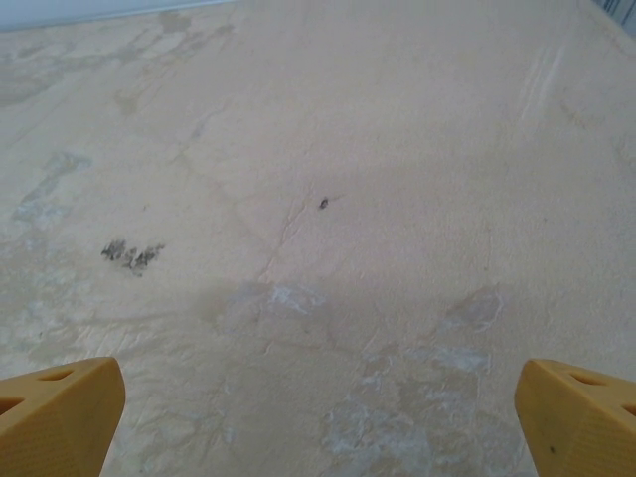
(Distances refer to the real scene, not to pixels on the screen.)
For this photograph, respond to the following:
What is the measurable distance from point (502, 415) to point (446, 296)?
0.048 metres

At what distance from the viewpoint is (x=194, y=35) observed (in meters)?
0.321

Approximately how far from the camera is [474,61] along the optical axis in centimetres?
26.3

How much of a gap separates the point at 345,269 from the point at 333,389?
0.052m

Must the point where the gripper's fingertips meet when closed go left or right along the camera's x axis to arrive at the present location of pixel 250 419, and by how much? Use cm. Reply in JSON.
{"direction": "left", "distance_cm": 2.5}

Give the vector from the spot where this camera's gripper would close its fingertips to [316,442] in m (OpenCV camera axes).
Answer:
(0.000, 0.039, 0.044)

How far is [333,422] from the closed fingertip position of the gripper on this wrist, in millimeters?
58

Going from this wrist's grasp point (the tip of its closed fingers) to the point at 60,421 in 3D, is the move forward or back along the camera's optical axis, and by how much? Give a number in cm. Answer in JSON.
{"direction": "back", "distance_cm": 2.0}

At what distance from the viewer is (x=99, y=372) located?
3.39 inches

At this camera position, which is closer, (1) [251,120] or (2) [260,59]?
(1) [251,120]

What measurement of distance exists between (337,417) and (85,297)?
0.128 meters

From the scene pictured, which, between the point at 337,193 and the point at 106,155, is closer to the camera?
the point at 337,193

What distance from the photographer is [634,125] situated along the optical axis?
0.702ft

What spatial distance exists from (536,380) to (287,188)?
151 mm

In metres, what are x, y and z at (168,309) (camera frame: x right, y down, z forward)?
(-0.066, 0.033, 0.174)

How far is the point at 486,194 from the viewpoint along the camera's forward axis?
19.6 centimetres

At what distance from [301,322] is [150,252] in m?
0.086

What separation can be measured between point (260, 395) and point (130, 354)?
0.195 feet

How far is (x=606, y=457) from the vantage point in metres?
0.066

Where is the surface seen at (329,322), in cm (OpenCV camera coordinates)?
(0.6, 3.6, 16.4)

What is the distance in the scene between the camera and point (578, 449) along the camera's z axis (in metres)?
0.073

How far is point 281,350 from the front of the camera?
0.519 feet

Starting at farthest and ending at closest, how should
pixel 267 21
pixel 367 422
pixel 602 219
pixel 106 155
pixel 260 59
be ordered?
pixel 267 21
pixel 260 59
pixel 106 155
pixel 602 219
pixel 367 422

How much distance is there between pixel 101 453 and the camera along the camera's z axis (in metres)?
0.087

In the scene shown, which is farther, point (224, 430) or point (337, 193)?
point (337, 193)

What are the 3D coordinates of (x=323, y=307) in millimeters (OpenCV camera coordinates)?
(3, 31, 168)

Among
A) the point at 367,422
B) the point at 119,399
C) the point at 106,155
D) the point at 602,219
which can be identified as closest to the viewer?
the point at 119,399
